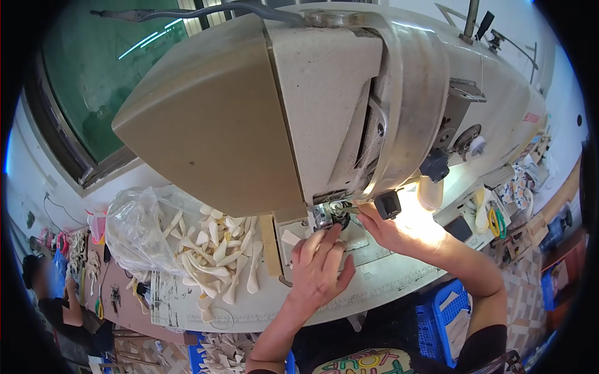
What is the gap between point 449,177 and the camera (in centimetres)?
27.6

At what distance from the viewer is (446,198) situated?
32.0cm

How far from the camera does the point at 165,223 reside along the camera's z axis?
0.502 meters

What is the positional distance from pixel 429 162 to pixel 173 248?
62.2cm

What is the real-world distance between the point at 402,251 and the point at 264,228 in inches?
13.53

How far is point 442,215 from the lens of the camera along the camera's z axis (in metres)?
0.422

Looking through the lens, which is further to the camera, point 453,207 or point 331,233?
point 453,207

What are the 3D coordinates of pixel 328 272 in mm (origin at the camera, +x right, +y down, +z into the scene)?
(35, 113, 228)

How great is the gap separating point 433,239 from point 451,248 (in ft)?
0.111

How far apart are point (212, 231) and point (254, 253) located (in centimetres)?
11.5

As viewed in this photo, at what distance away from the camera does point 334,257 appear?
232 millimetres

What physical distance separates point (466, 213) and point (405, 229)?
426 millimetres

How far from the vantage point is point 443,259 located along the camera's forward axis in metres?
0.176

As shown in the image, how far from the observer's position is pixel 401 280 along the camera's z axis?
35.3 cm

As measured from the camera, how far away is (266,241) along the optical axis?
0.450 m

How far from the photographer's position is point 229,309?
0.352 m

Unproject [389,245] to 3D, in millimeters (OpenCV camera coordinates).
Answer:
(110, 76, 215)

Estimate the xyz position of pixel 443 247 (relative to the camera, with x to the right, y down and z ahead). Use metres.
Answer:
(0.175, 0.077, 0.180)

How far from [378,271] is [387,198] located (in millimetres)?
316
